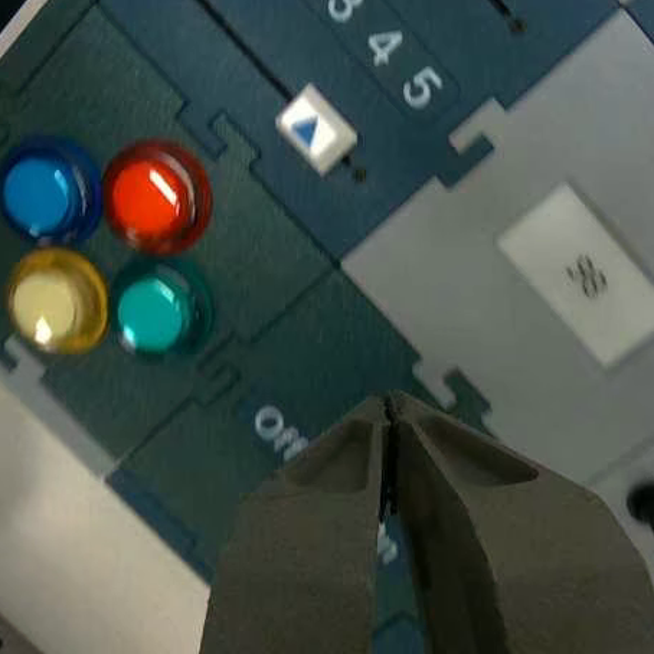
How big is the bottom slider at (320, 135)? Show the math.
True span ≈ 1.9 cm
Endpoints: (291, 104), (342, 158)
Span in pixels = sqrt((342 - 291)^2 + (158 - 104)^2) = 74 px
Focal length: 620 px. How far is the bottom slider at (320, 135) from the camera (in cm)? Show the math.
Distance = focal length * true span / span in pixels = 620 * 1.9 / 74 = 15.9 cm
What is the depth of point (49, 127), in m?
0.180
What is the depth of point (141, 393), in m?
0.196
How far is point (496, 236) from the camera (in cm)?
17.2
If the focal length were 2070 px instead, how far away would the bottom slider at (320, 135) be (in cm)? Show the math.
Distance = focal length * true span / span in pixels = 2070 * 1.9 / 74 = 53.1 cm
